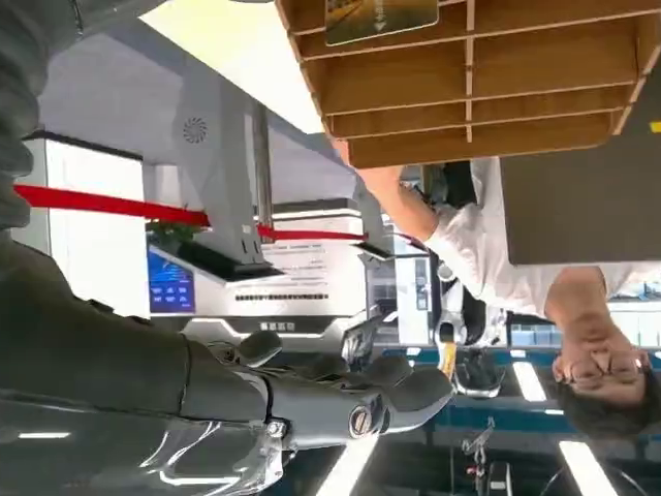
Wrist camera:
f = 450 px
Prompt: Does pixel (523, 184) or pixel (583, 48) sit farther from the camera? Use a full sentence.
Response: Seen from the camera, of pixel (523, 184) and pixel (583, 48) the further one is pixel (523, 184).

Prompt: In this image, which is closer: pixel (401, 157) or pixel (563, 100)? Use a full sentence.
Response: Comparing pixel (401, 157) and pixel (563, 100), the smaller distance from the camera belongs to pixel (563, 100).

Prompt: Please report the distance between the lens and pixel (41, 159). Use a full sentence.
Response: The distance from the camera to pixel (41, 159) is 119.6 inches.

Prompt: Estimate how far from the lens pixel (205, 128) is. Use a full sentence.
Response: From the viewpoint of this photo, pixel (205, 128) is 59.7 inches away.

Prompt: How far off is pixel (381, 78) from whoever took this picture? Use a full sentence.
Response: The camera's distance to pixel (381, 78) comes out to 12.3 inches.

